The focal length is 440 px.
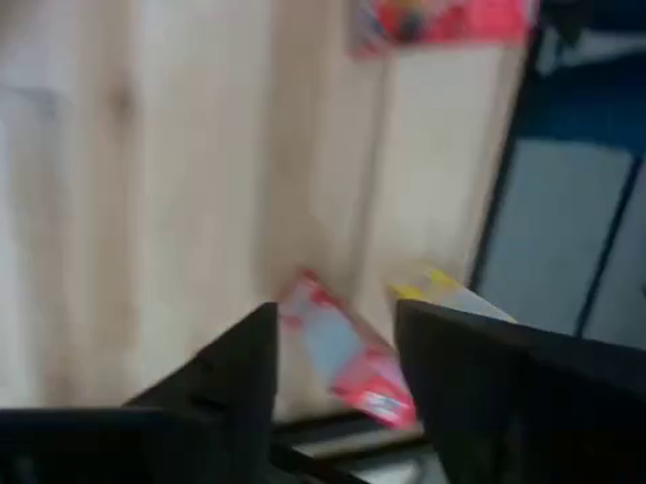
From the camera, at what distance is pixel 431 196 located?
41.0cm

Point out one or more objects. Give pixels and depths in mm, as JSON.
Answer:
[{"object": "red box", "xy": [341, 352], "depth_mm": 293}, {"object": "yellow box", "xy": [442, 291], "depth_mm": 412}]

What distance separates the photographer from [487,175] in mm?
431

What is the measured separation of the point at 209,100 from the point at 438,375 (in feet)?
0.887

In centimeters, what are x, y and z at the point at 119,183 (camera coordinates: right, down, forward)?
(-14.1, -4.0, 29.2)

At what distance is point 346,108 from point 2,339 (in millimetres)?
307

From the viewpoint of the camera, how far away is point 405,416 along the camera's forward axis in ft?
0.975

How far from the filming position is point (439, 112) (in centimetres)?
38.3

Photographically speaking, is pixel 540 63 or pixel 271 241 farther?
pixel 540 63

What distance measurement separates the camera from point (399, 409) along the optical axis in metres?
0.292

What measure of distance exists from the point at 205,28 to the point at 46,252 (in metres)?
0.186

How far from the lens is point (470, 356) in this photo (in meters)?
0.074

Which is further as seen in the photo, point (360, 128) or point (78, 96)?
point (360, 128)

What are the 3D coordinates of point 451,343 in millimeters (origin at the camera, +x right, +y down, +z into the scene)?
(23, 18, 78)

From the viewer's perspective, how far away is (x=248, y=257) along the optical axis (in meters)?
0.352

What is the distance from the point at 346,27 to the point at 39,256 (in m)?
0.274

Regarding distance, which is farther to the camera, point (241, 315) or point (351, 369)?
point (241, 315)

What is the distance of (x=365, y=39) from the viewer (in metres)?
0.322
